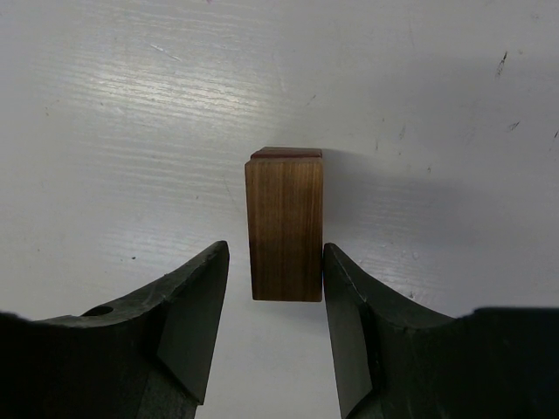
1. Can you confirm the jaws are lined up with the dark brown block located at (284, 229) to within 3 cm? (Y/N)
Y
